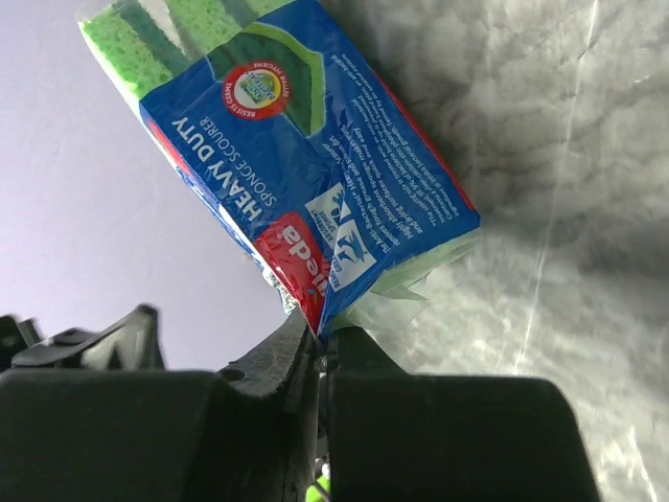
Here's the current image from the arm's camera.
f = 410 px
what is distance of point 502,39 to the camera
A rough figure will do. 95 mm
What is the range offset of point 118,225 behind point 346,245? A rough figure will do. 505 mm
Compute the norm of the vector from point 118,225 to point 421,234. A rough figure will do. 617 mm
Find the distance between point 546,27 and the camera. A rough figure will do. 84 mm
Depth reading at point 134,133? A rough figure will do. 598 mm
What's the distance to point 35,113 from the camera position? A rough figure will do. 546 mm
